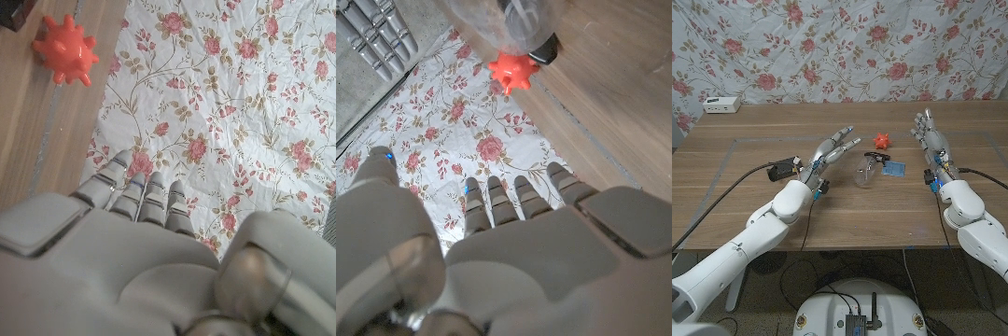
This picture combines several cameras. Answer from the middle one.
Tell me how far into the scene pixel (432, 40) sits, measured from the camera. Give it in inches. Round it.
34 inches.
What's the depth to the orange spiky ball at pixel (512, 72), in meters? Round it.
0.28 meters.
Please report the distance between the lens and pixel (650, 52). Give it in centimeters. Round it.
14 centimeters.
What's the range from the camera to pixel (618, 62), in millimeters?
173 millimeters.
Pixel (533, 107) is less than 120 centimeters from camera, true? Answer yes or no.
Yes.
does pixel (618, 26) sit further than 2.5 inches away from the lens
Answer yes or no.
Yes.
